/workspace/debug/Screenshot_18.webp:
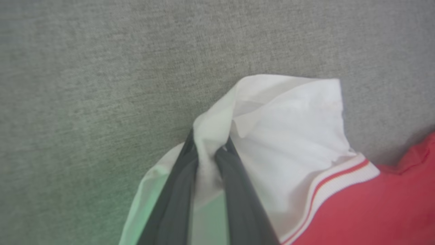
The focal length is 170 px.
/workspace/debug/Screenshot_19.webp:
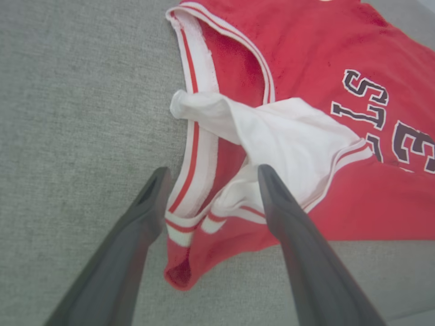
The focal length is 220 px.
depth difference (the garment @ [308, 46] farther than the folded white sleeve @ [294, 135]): 1.8 in
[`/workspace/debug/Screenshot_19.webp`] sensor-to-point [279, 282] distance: 6.4 in
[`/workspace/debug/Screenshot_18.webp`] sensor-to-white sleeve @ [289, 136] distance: 4.1 in
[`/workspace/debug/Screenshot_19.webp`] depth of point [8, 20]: 5.1 in
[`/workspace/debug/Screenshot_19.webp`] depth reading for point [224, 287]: 5.9 in
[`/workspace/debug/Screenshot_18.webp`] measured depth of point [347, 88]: 4.4 in
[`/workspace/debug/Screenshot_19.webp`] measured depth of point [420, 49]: 10.6 in
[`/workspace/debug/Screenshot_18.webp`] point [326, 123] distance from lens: 4.3 in
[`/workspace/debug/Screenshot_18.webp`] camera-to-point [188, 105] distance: 3.7 in
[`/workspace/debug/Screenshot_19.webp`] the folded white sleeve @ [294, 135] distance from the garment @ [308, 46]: 4.1 in
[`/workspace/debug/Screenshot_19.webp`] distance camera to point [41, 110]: 5.0 in
